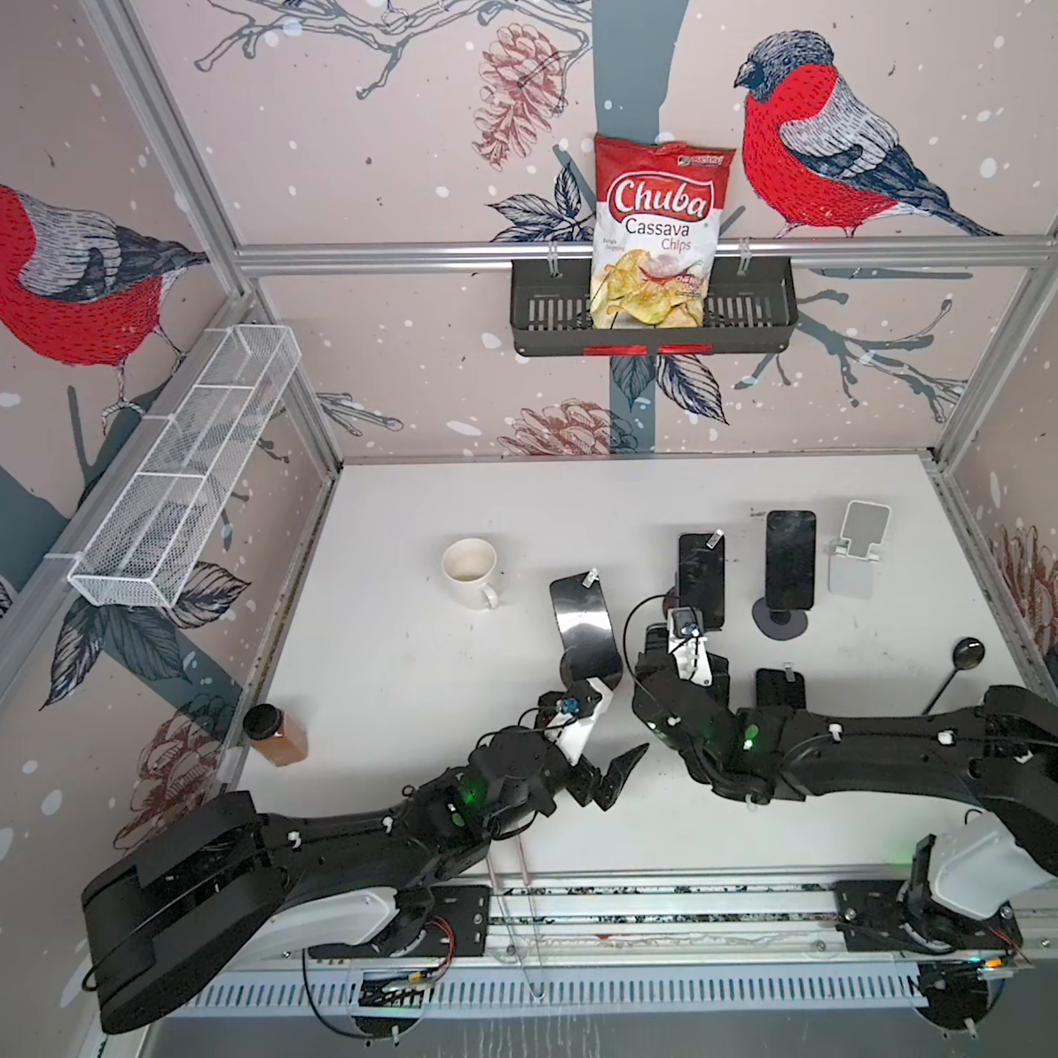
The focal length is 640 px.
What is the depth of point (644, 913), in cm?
76.4
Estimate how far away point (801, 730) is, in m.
0.590
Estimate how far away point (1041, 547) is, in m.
1.005
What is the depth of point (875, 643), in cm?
97.5
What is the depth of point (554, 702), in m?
0.774
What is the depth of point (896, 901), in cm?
75.4
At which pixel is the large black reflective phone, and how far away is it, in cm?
(580, 607), 87.6 cm
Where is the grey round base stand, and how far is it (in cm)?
(782, 623), 100.1 cm
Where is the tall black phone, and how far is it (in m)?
(790, 570), 0.943 m
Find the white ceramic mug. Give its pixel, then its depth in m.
(469, 563), 1.002 m
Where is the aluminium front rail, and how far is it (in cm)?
(791, 923), 75.8 cm
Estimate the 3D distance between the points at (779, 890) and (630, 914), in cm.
18.2
